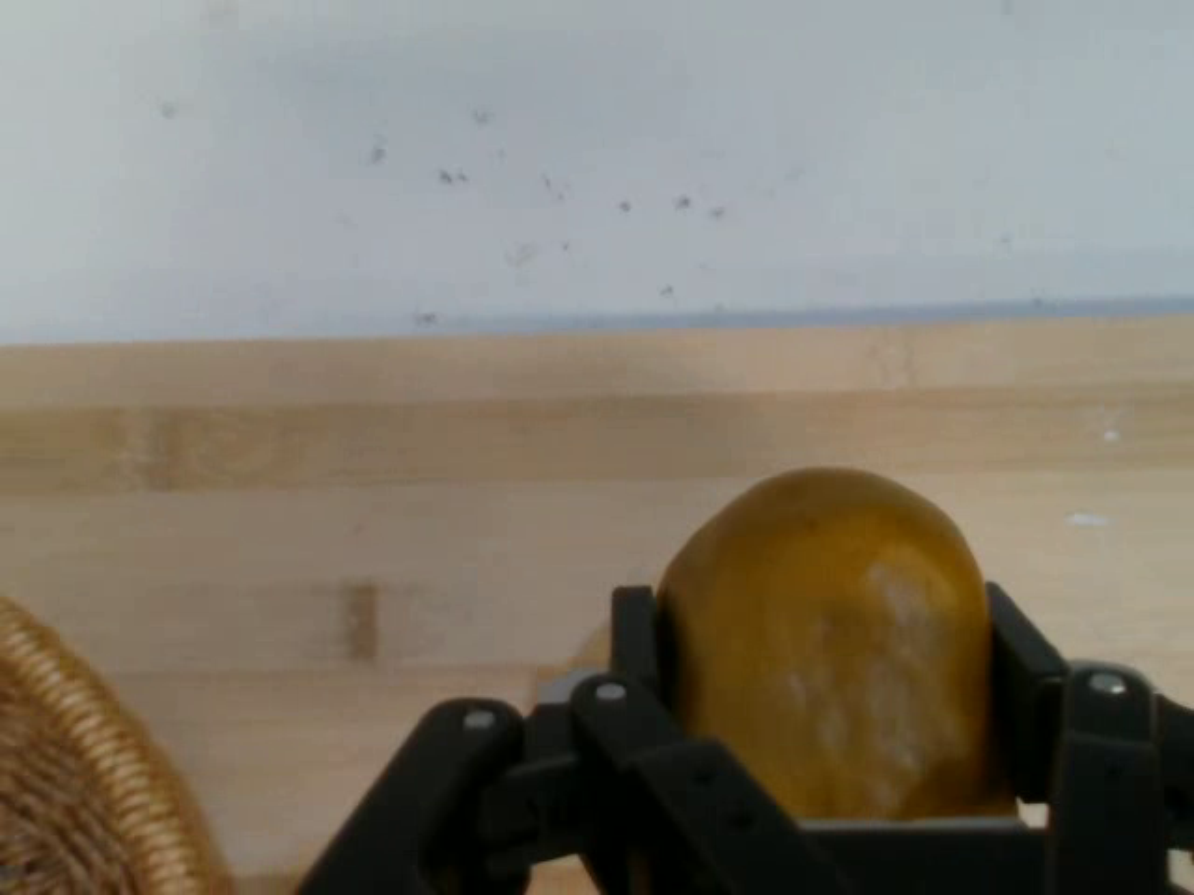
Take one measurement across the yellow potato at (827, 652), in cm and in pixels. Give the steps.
Actual span: about 4.6 cm
Edge pixels: (674, 673), (990, 630)
Span in pixels = sqrt((990 - 674)^2 + (673 - 630)^2) = 319 px
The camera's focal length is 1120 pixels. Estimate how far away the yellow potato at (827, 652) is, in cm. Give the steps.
Depth = focal length * actual span / span in pixels = 1120 * 4.6 / 319 = 16.2 cm
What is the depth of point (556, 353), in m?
0.320
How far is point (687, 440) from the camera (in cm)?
31.0
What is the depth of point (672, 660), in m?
0.170
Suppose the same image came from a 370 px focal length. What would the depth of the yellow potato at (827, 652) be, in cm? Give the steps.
Depth = focal length * actual span / span in pixels = 370 * 4.6 / 319 = 5.3 cm
